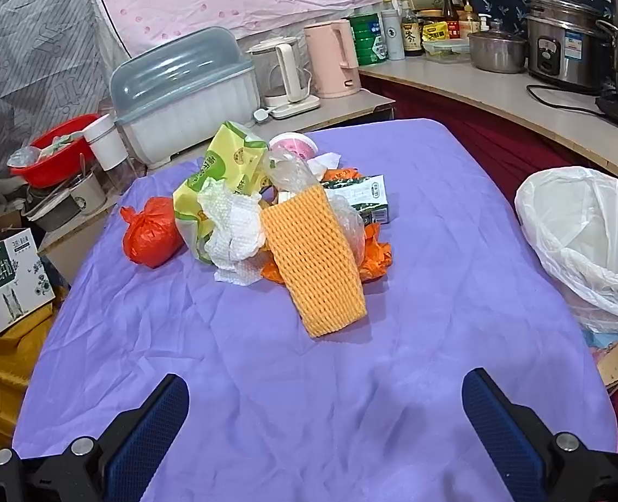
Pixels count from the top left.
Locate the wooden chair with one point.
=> I can't answer that: there isn't a wooden chair in the photo.
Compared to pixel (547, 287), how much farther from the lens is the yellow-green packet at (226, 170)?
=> by 3.8in
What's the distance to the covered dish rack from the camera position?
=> Roughly 28.9in from the viewpoint.
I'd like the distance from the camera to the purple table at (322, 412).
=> Looks like 9.7in.
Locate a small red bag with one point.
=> (151, 232)
